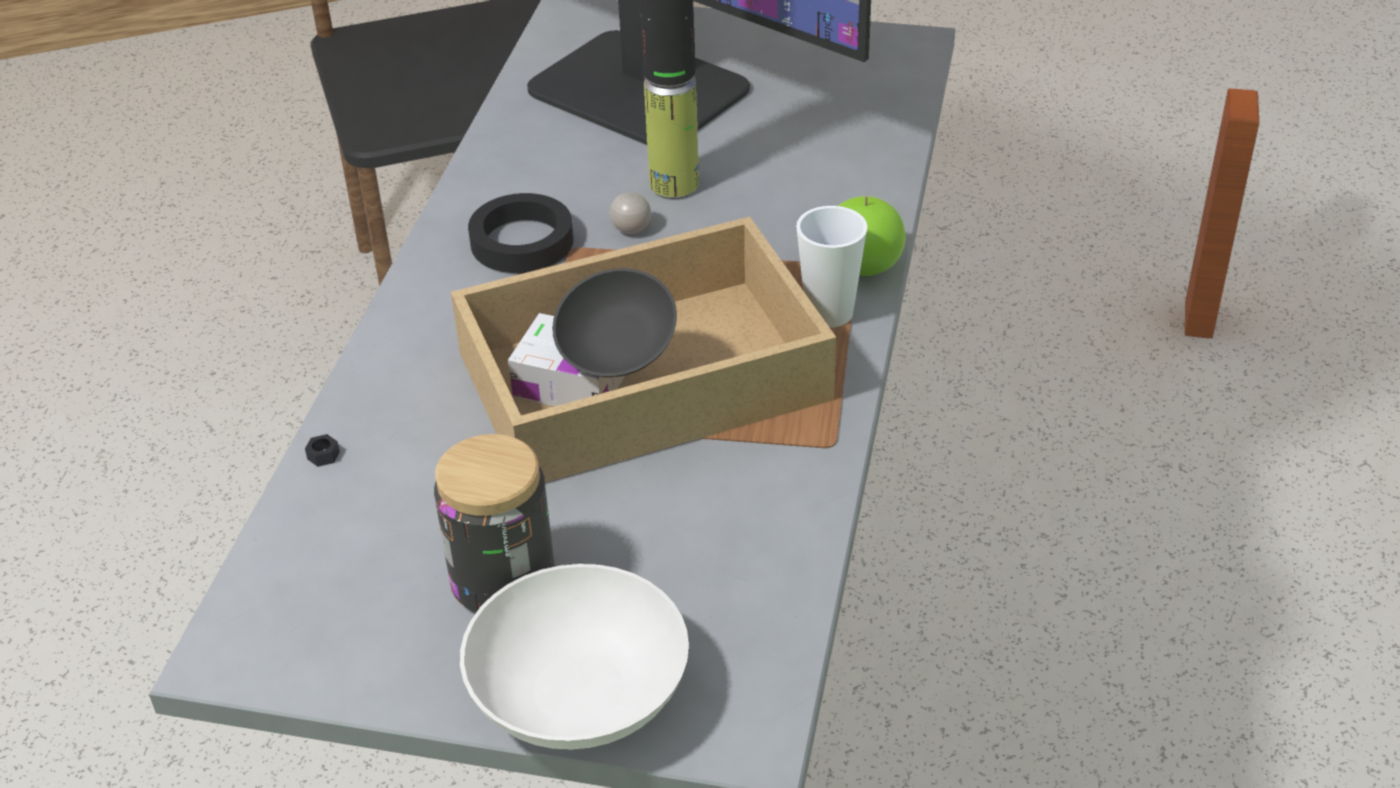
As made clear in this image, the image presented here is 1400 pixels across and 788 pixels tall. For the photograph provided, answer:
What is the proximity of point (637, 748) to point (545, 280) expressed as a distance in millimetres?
503

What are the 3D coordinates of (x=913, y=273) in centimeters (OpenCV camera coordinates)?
(39.2, -22.1, 320.8)

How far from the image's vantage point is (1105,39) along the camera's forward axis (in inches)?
150.24

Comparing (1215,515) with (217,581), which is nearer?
(217,581)

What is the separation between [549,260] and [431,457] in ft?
0.954

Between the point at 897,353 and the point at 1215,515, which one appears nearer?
the point at 1215,515

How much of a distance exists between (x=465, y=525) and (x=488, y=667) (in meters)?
0.111

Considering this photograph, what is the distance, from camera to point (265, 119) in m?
3.660

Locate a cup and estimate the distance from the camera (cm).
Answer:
[831,260], 162.1 cm

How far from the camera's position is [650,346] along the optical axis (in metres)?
1.575

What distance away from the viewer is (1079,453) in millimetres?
2838

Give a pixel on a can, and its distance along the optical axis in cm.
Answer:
[672, 139], 180.3 cm

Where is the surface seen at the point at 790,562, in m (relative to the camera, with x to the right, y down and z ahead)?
(0.075, 0.140, 1.458)

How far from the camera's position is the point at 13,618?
2.629 metres

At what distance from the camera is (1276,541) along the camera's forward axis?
2.680 m

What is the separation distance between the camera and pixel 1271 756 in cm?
238.1

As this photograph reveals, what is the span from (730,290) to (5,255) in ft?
6.874

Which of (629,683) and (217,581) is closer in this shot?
(629,683)

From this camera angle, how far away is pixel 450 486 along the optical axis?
1.349 metres
